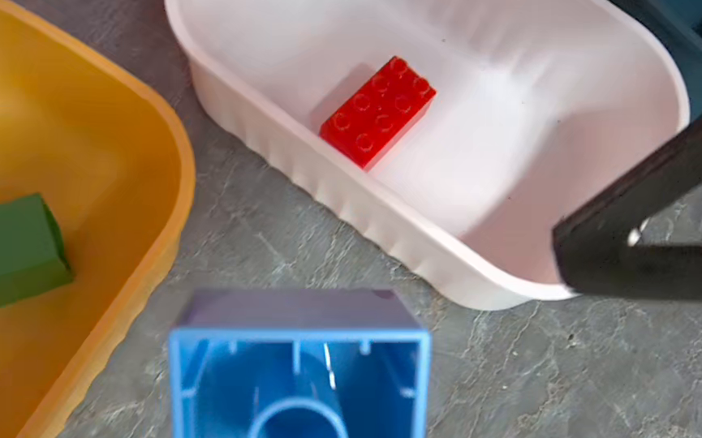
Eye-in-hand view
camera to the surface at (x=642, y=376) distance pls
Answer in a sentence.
The distance from the camera to the surface at (x=642, y=376) is 12 in.
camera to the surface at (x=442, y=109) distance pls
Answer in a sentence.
The distance from the camera to the surface at (x=442, y=109) is 13 in.
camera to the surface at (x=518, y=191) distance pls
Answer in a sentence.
The distance from the camera to the surface at (x=518, y=191) is 13 in.
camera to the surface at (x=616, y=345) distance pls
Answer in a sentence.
The distance from the camera to the surface at (x=616, y=345) is 12 in.
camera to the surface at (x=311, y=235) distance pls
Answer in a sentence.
The distance from the camera to the surface at (x=311, y=235) is 12 in.
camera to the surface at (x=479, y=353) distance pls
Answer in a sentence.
The distance from the camera to the surface at (x=479, y=353) is 11 in.
